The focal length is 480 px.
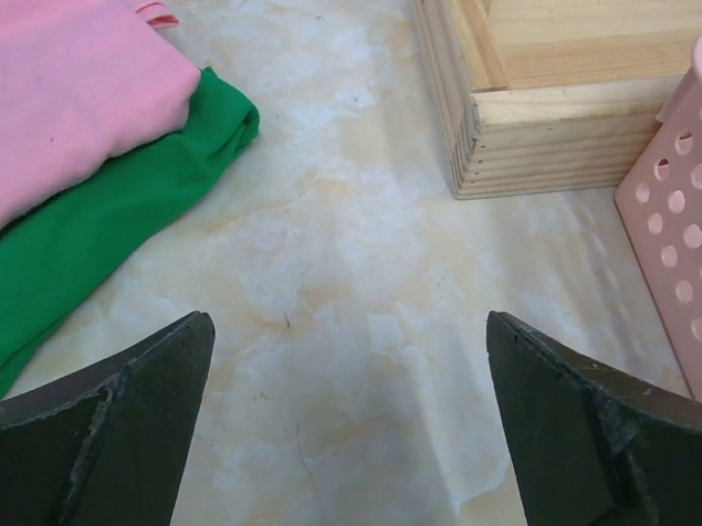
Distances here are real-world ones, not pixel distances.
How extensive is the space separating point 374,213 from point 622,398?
152 millimetres

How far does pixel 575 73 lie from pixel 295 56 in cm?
15.2

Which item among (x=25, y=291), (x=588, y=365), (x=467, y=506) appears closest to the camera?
(x=588, y=365)

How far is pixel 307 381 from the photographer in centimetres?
18.7

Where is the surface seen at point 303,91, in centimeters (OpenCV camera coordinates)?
(-2.6, -9.3, 25.7)

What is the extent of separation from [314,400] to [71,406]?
11.5 cm

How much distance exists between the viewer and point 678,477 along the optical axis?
0.206 feet

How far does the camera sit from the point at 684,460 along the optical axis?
0.06 metres

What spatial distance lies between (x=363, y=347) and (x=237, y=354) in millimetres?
51

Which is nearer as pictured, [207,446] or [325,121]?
[207,446]

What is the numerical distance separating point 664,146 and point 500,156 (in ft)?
0.19

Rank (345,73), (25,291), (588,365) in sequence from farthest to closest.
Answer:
(345,73) → (25,291) → (588,365)

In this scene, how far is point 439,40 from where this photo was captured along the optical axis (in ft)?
0.73

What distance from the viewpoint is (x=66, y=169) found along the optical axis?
0.637ft

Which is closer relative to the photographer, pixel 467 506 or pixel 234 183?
pixel 467 506

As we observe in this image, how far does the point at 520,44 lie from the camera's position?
263 millimetres

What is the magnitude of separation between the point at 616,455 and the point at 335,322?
131 mm

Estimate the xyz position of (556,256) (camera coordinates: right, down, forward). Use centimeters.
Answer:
(9.0, -0.3, 20.9)

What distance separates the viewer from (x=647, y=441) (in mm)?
69

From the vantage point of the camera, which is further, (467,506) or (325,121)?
(325,121)

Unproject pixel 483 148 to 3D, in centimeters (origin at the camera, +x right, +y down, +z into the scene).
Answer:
(5.2, -4.5, 18.9)

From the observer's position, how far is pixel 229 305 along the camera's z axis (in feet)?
0.66

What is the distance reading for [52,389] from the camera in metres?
0.09
